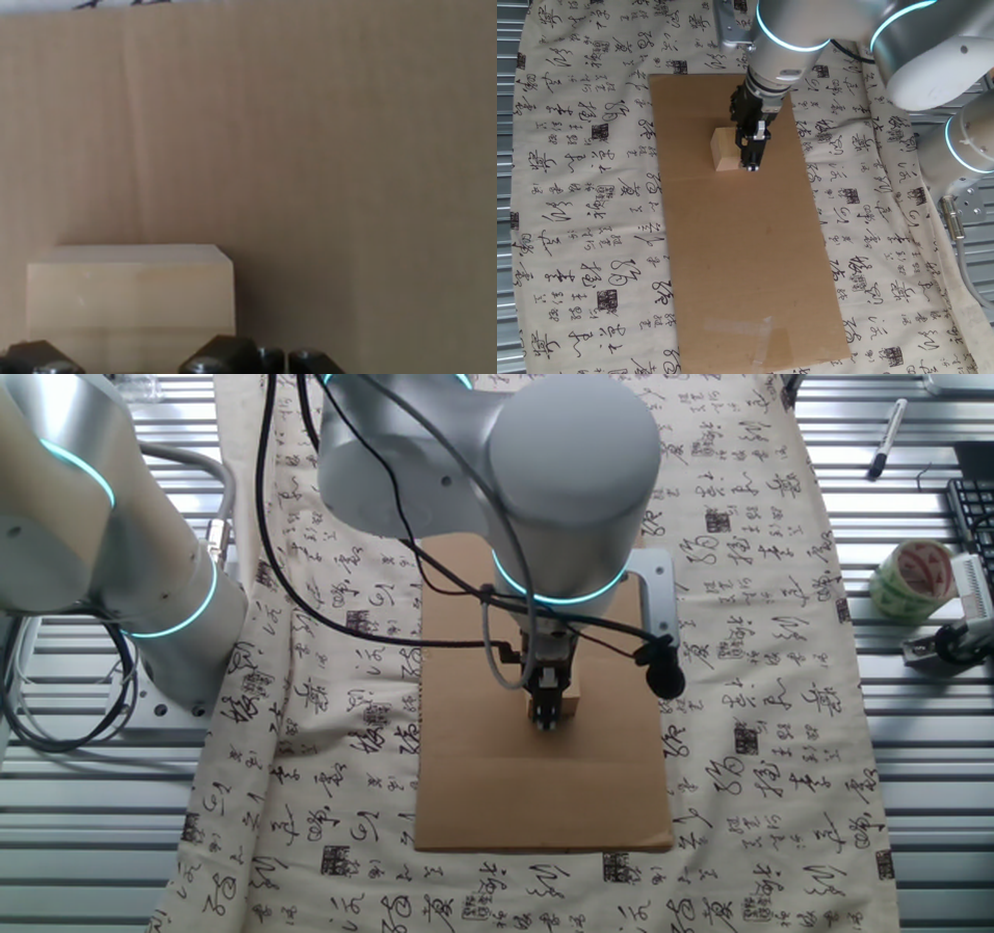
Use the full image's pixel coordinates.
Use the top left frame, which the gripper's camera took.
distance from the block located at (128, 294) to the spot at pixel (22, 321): 10cm
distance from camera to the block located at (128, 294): 19cm
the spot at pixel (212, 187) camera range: 29cm
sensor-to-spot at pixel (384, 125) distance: 30cm
